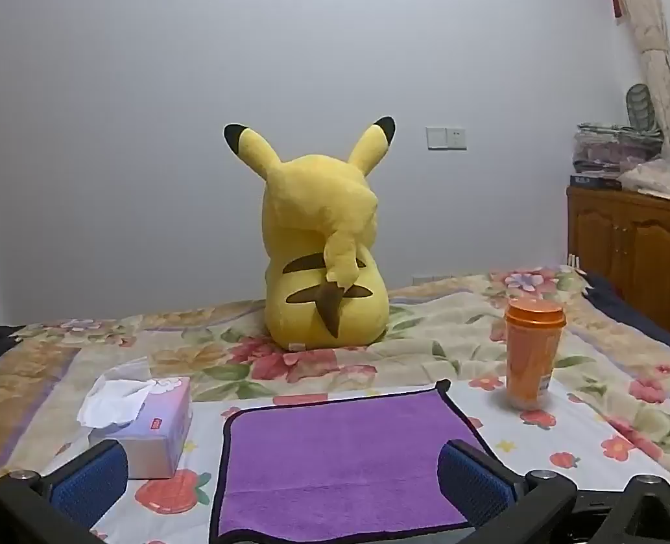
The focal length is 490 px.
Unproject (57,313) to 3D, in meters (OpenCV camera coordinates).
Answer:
(-1.158, 0.149, 1.782)

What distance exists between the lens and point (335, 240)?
831 mm

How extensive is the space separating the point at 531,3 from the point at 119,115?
184.6 centimetres

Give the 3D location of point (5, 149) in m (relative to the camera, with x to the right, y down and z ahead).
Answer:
(-1.333, -0.557, 1.614)

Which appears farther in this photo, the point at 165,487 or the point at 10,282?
the point at 10,282

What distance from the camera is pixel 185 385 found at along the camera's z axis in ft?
1.883

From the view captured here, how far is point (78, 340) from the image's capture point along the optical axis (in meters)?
0.919

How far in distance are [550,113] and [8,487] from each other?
226.5cm

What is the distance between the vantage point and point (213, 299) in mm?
1878

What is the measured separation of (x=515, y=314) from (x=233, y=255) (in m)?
1.433

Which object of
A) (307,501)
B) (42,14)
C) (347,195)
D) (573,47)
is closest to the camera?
(307,501)

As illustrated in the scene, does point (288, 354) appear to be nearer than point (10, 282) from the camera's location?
Yes

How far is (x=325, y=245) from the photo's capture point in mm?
861

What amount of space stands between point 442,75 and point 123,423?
6.004ft

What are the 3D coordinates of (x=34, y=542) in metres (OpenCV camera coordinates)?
(-0.052, 0.046, 0.062)

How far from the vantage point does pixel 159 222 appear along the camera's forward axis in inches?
70.40

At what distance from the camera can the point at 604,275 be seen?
70.72 inches

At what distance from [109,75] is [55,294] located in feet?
3.049

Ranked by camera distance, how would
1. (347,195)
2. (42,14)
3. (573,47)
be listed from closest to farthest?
(347,195) → (42,14) → (573,47)

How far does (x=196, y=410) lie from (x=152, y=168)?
54.15 inches

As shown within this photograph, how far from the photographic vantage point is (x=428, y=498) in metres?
0.415

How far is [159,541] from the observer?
0.359 meters

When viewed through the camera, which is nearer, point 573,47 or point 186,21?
point 186,21
